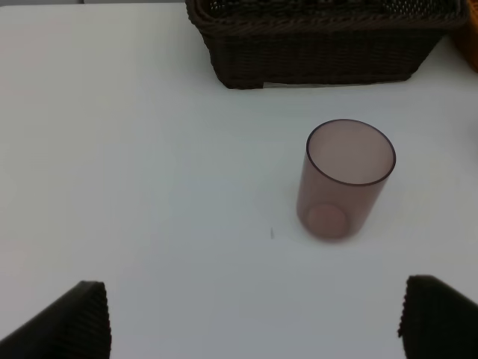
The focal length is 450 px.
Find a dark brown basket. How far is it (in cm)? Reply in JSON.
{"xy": [322, 56], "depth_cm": 49.5}
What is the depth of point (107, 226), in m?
0.410
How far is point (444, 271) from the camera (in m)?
0.395
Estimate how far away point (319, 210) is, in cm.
37.3
